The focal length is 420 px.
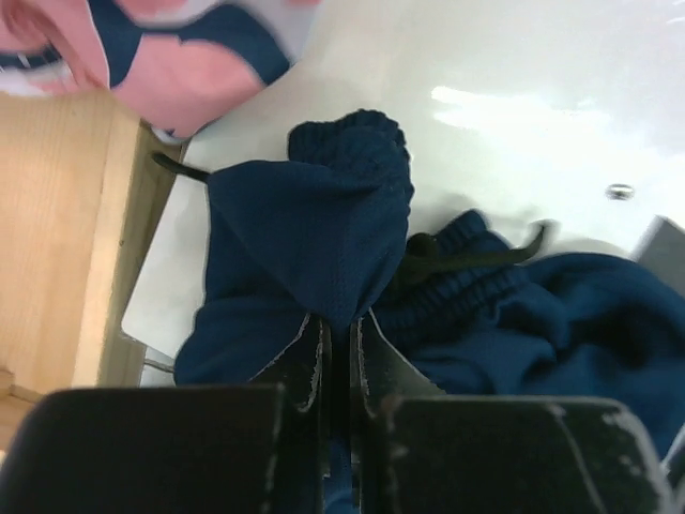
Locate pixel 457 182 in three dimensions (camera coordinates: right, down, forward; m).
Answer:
(0.055, -0.038, 0.212)

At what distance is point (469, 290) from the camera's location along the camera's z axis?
180 mm

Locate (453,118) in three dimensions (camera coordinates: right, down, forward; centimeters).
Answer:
(5.2, -6.9, 20.7)

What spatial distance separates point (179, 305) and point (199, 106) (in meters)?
0.114

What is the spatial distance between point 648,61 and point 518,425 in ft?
0.768

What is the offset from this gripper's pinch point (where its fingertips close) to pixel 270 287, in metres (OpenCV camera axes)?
(-0.030, -0.007, 0.018)

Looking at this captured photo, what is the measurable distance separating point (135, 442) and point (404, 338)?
0.158 meters

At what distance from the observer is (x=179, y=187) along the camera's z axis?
0.228 m

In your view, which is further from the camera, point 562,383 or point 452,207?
point 452,207

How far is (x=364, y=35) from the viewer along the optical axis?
20.3 cm

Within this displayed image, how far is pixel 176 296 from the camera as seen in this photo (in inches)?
9.45

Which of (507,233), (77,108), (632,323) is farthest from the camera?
(77,108)

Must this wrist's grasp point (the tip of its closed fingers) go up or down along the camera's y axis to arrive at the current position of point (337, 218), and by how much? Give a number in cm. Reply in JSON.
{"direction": "up", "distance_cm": 3.0}

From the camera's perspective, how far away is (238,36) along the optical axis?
0.159m

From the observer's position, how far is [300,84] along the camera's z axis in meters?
0.210

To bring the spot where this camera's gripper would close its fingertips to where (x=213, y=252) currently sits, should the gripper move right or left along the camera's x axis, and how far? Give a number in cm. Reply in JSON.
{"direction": "left", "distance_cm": 5.9}

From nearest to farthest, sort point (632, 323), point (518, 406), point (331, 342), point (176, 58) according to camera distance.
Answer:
point (518, 406) < point (331, 342) < point (176, 58) < point (632, 323)

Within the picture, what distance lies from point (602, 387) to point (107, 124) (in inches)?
12.19

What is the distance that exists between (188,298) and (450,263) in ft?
0.487

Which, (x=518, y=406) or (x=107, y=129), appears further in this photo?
(x=107, y=129)

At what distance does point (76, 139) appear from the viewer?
0.882 feet

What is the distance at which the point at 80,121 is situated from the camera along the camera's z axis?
0.266 meters

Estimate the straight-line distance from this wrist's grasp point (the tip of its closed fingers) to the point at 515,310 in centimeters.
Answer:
7.6

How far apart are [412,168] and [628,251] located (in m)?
0.120

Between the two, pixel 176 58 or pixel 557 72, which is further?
pixel 557 72

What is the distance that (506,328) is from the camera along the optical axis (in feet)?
0.581

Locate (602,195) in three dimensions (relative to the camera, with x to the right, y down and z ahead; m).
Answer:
(0.127, -0.032, 0.209)
